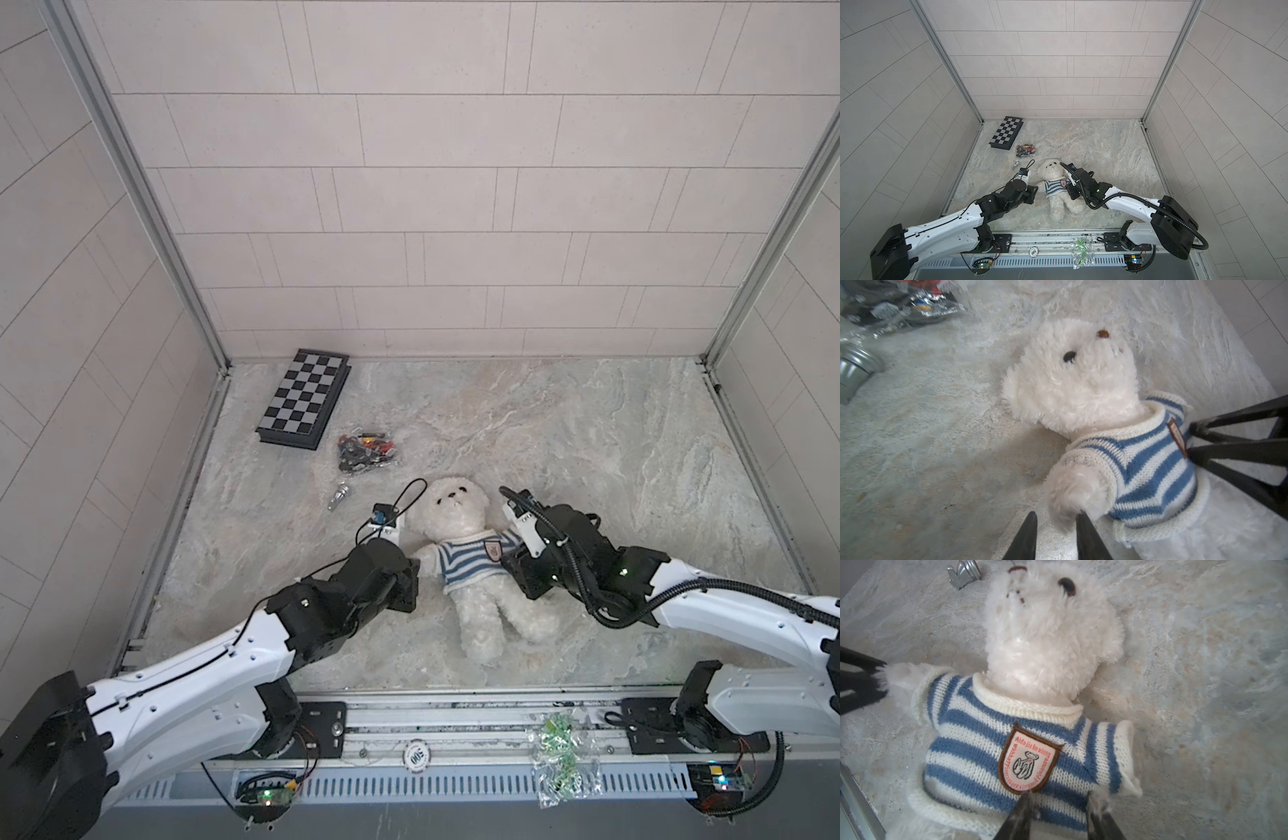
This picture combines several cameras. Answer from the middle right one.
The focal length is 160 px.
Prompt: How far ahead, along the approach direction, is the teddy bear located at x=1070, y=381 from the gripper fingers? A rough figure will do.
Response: Looks like 9 centimetres.

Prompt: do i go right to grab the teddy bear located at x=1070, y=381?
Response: yes

